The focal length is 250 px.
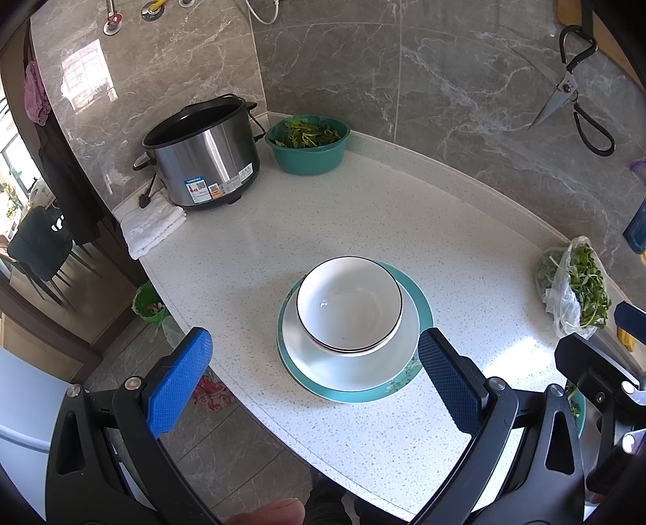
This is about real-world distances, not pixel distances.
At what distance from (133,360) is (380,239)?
1715 mm

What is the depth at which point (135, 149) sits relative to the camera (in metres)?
0.53

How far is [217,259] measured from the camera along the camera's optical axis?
508mm

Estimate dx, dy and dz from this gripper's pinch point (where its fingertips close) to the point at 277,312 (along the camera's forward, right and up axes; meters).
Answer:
(0.295, -0.069, -0.059)

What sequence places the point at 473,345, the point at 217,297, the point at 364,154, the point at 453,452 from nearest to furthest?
1. the point at 453,452
2. the point at 473,345
3. the point at 217,297
4. the point at 364,154

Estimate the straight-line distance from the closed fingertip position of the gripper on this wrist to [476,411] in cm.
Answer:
9.2

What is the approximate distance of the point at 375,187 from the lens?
0.61 meters

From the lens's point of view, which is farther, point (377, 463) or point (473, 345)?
point (473, 345)

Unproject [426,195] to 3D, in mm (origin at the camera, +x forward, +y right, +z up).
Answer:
(578, 276, 161)

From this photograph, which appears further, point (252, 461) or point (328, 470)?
point (252, 461)

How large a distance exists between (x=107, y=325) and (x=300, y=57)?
1899 mm

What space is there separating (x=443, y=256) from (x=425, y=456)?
1.217 feet

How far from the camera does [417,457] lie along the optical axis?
23.4cm

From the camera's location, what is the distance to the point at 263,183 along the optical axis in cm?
65.5

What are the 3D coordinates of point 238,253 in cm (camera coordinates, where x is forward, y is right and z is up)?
(51.3, -16.7, 1.2)

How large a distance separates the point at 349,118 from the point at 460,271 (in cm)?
52.0

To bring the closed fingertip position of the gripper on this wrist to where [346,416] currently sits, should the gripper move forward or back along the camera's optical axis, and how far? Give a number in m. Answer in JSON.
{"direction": "forward", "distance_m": 0.174}

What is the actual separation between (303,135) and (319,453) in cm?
69.2

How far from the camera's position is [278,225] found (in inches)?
21.66

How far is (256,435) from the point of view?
1.01 meters

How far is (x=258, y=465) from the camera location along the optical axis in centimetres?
90.6

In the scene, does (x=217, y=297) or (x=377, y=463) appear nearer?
(x=377, y=463)

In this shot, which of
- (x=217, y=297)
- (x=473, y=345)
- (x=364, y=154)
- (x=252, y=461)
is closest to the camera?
(x=473, y=345)

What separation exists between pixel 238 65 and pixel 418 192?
71.9cm

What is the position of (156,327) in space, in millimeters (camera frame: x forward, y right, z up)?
(1389, -1080, -460)

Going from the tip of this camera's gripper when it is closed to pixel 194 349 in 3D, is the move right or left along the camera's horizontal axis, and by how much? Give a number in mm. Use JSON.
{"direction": "left", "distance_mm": 53}

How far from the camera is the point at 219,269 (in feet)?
1.61
